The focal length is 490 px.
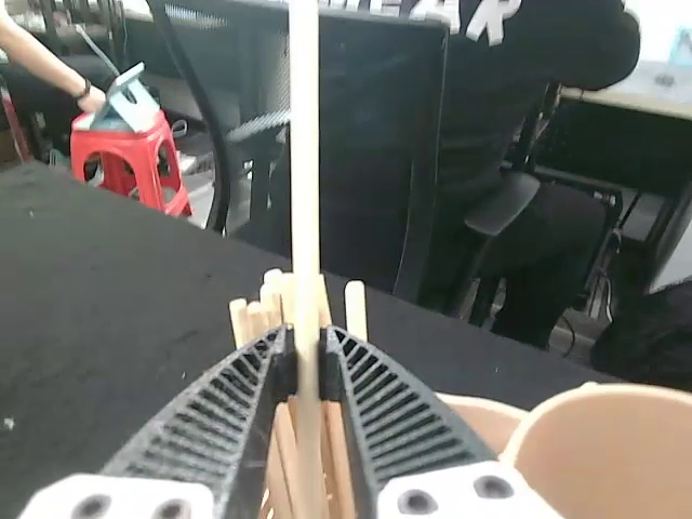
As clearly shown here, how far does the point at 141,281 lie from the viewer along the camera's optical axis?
418 millimetres

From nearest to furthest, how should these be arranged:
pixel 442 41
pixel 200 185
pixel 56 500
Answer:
pixel 56 500 < pixel 442 41 < pixel 200 185

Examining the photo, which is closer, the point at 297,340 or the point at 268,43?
the point at 297,340

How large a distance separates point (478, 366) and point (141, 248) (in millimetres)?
313

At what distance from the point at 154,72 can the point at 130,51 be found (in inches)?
3.91

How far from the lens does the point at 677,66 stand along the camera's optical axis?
128.0cm

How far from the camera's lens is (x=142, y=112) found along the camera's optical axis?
1250 millimetres

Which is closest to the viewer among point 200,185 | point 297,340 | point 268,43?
point 297,340

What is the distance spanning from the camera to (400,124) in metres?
0.564

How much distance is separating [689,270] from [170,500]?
1.455m

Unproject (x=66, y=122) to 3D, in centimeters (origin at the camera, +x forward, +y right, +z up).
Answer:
(137.4, -76.2, 36.3)

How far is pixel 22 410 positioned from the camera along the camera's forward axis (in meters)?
0.313

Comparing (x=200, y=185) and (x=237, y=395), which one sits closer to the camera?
(x=237, y=395)

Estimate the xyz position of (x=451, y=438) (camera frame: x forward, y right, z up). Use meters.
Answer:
(0.090, 0.020, -0.034)

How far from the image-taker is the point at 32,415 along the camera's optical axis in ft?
1.018

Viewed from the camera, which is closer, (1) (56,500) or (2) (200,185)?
(1) (56,500)

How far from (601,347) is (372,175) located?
2.912 ft

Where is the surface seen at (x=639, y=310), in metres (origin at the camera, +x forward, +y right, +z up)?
(1.147, 0.696, -0.135)

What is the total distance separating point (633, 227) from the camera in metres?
1.387

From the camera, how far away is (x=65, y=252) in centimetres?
44.7

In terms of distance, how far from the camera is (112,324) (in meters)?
0.376

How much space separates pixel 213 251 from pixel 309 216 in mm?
349

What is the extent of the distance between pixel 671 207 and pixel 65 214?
1.371 meters
